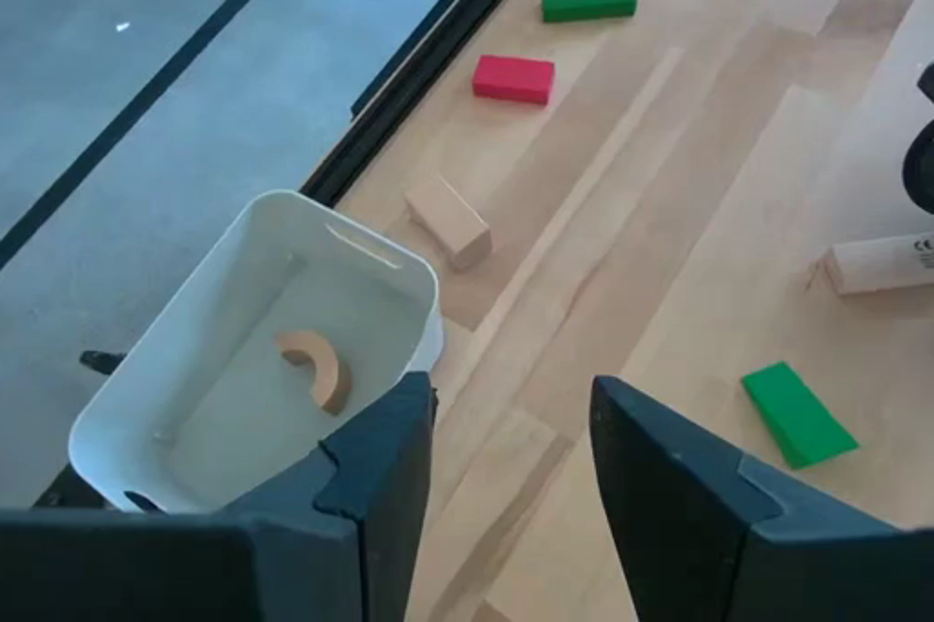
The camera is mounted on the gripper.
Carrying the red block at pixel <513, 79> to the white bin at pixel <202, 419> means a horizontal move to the left in the frame.
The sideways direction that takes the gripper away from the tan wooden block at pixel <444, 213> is right.
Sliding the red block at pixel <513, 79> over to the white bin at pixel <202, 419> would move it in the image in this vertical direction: down.
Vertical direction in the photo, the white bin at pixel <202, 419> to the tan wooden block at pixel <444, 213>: up.
